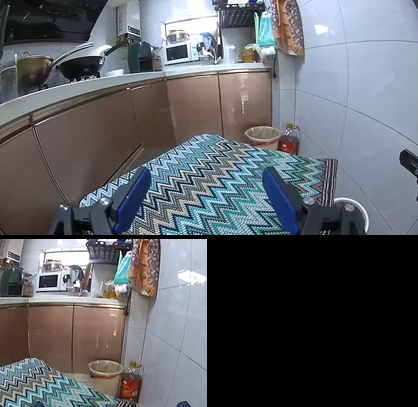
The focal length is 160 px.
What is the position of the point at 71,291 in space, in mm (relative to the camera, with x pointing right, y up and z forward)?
(-375, 384, 1804)

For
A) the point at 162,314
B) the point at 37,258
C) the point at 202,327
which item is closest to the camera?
the point at 202,327

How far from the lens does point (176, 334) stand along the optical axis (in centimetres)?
66.1

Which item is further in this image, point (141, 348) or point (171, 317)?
point (141, 348)

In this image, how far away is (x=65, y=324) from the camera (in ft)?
4.443

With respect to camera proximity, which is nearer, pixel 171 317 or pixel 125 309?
pixel 171 317

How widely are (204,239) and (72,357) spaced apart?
52.37 inches

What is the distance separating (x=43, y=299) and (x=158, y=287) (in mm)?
962

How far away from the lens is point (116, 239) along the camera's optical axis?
1.240 metres

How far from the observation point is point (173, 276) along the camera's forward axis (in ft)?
2.411

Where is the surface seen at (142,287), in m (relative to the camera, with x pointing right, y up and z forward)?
(0.275, 0.268, 1.079)

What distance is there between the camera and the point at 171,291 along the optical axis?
2.488ft

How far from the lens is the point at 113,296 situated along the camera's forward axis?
5.470 feet

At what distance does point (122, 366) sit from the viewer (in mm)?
1188

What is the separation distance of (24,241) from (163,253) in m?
1.821

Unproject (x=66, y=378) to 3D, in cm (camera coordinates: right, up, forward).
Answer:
(-14.0, -20.4, 54.6)

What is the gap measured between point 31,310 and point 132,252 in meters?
0.980

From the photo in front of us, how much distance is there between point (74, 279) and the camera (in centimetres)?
157.8

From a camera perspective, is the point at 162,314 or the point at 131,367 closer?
the point at 162,314

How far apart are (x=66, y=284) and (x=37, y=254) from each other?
0.709 metres

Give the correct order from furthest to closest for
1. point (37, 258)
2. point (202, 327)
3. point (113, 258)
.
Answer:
point (37, 258) → point (113, 258) → point (202, 327)

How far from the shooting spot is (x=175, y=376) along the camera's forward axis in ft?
2.006

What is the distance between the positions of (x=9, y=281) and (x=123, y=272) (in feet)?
3.417
